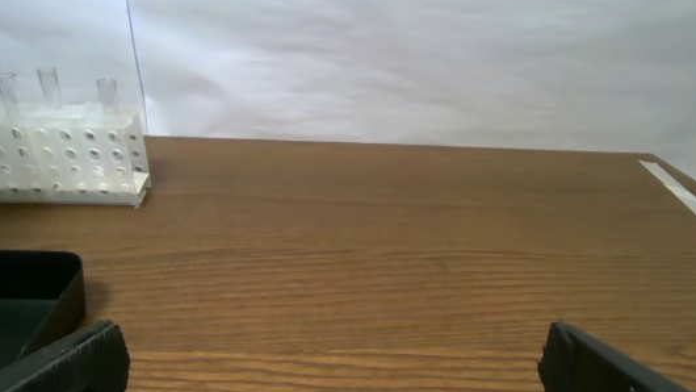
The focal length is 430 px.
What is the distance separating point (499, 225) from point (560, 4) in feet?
1.028

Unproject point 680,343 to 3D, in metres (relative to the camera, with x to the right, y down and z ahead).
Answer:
(0.265, 0.118, 0.342)

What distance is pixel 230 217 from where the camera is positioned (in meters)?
0.447

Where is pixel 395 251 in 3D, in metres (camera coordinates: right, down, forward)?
(0.046, 0.055, 0.419)

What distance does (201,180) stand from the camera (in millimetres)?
508

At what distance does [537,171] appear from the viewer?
1.998ft

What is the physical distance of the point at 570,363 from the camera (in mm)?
83

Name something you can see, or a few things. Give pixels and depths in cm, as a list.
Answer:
- rack (40,159): 41.6 cm

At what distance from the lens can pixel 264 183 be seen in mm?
515

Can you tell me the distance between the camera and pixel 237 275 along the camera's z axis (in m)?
0.370

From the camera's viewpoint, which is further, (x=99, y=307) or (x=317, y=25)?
(x=317, y=25)

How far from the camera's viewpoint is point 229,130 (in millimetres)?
616

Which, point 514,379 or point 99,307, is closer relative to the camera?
point 514,379

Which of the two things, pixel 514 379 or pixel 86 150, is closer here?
pixel 514 379

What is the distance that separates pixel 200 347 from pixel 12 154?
0.958 feet

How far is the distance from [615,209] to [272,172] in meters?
0.425

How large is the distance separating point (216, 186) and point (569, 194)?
44.2 cm

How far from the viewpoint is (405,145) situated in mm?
649
